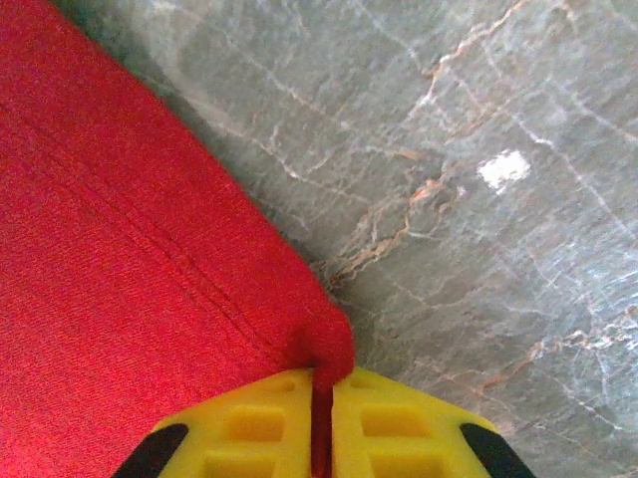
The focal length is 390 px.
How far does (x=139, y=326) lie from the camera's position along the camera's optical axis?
0.08 m

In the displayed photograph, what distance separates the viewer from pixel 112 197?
0.07 metres

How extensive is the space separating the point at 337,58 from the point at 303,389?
60 millimetres

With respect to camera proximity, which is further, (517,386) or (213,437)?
(517,386)

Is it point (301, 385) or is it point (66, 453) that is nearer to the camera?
point (301, 385)

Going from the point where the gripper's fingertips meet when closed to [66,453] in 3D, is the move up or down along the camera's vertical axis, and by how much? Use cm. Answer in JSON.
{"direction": "down", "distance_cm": 2.4}

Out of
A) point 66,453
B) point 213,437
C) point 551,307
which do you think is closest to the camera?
point 213,437

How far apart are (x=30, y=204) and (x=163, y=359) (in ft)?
0.14

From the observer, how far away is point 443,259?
76mm

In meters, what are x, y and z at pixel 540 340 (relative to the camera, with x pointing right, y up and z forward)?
(0.048, -0.023, 0.085)

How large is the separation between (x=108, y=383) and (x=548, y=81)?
4.32 inches

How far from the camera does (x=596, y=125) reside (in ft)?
0.21

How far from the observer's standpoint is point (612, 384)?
9.0 centimetres

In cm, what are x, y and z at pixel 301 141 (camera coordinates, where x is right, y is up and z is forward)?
(-0.4, 1.6, 6.7)

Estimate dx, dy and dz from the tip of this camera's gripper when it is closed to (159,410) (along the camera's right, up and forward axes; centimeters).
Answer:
(-4.0, -0.8, 0.1)

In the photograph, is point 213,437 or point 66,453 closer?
point 213,437

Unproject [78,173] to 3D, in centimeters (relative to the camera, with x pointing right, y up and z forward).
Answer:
(-4.4, 1.1, 6.9)

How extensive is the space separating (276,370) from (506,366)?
53mm

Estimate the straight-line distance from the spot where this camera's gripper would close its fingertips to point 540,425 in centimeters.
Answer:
5.7

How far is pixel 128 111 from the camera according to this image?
0.06m

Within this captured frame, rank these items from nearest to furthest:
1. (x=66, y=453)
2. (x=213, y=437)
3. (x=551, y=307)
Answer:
(x=213, y=437) < (x=551, y=307) < (x=66, y=453)

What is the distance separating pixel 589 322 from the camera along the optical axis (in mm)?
82

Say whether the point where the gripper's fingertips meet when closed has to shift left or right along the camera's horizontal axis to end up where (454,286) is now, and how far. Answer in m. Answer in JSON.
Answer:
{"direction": "right", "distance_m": 0.026}

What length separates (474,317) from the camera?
3.25 inches

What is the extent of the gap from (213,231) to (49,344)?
0.05 m

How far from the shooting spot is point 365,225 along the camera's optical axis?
0.241 ft

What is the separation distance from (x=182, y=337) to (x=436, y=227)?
57 millimetres
